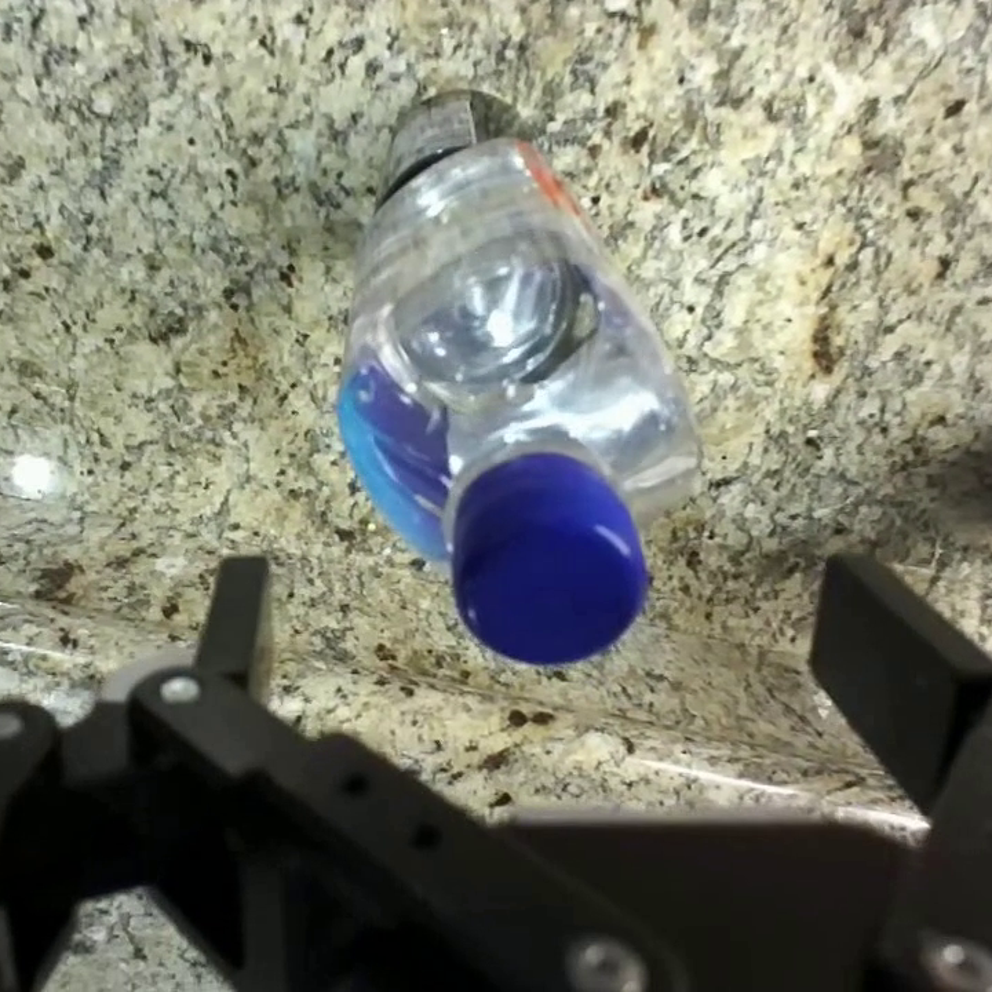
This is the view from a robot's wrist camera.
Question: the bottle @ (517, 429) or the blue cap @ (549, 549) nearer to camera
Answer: blue cap

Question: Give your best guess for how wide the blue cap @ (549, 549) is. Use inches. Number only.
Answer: 1.1

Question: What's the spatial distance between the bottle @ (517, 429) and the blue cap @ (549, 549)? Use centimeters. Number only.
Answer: 3.7

